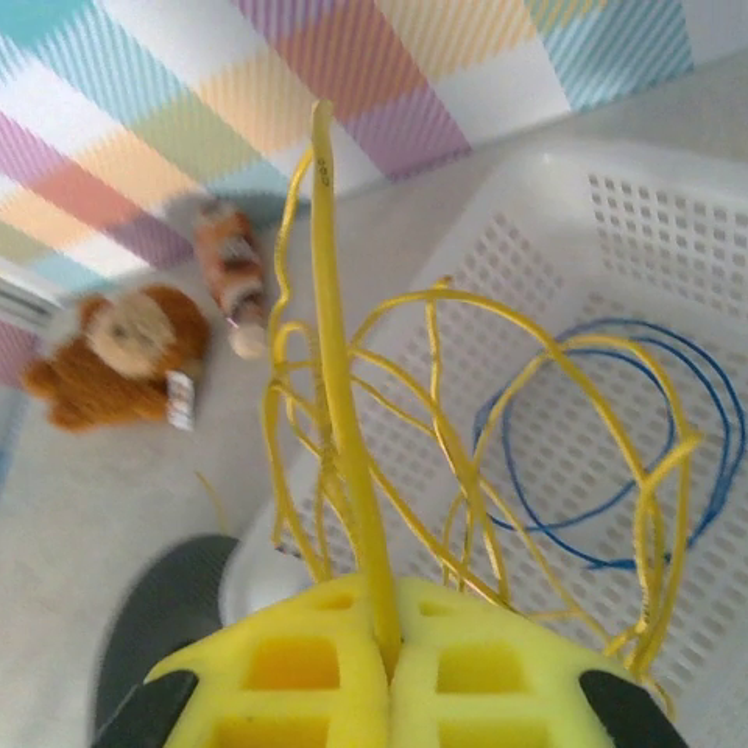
How broad is the small bottle at (228, 257)?

5.4 centimeters

the depth at the small bottle at (228, 257)?

58.8 centimeters

What is the Euclidean distance between the small bottle at (228, 257) and the paper tag at (179, 382)?

13.3 centimeters

